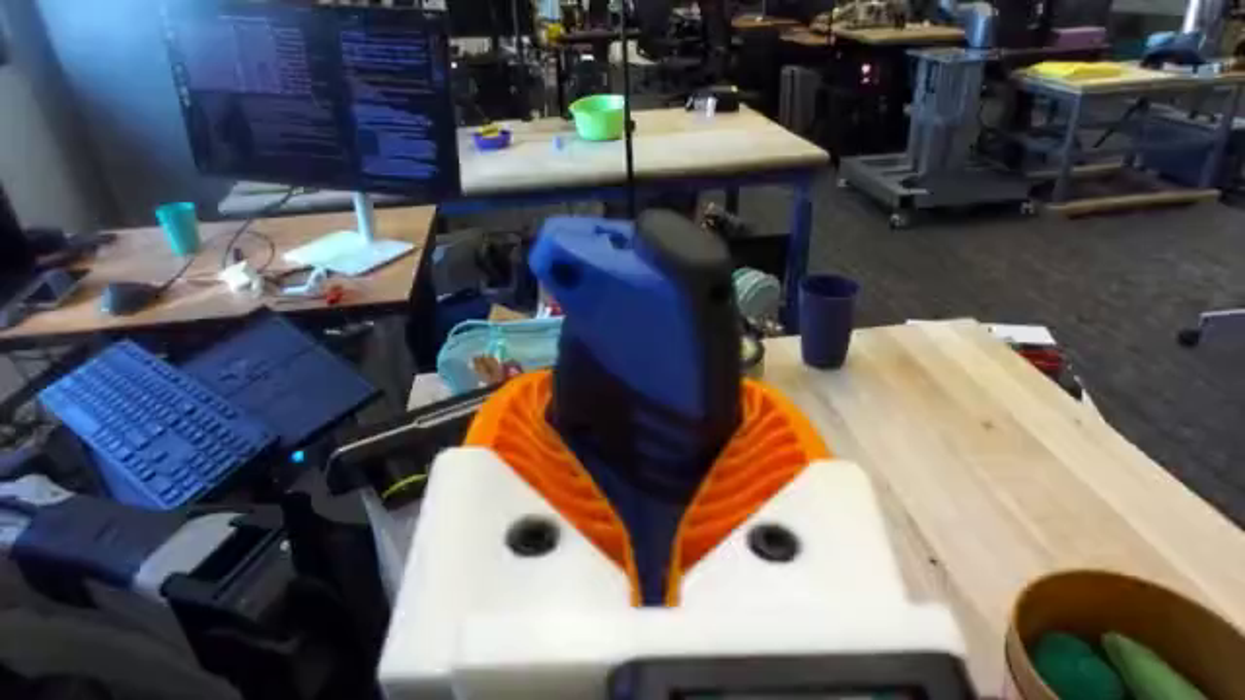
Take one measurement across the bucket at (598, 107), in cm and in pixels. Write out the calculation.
Real span ~ 18.2 cm
Edges: (573, 120), (624, 115)
Span in the image = sqrt((624 - 573)**2 + (120 - 115)**2) = 51 px
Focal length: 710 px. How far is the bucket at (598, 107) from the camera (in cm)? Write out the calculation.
Distance = focal length * real span / span in the image = 710 * 18.2 / 51 = 253.4 cm
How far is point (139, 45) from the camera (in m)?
2.79
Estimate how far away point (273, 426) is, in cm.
87.2
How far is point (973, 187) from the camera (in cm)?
404.8
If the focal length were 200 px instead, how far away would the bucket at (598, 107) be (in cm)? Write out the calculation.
Distance = focal length * real span / span in the image = 200 * 18.2 / 51 = 71.4 cm
